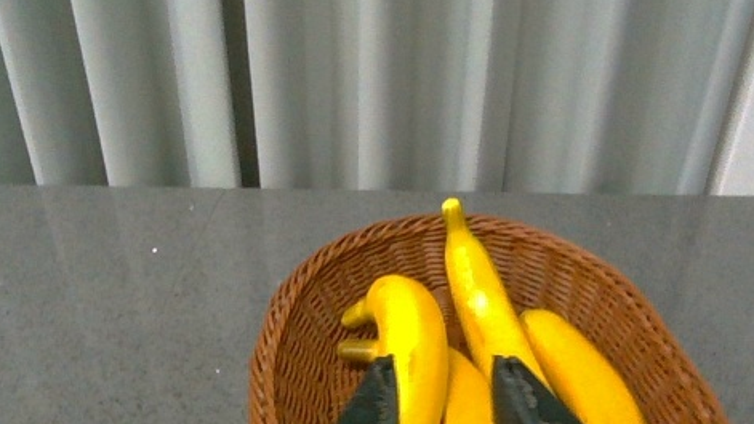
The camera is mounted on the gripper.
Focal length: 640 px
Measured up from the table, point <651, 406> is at four centimetres.
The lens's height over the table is thirty-one centimetres.
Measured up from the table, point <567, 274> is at five centimetres.
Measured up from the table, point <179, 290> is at zero centimetres.
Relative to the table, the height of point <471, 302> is six centimetres.
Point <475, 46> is sixteen centimetres above the table.
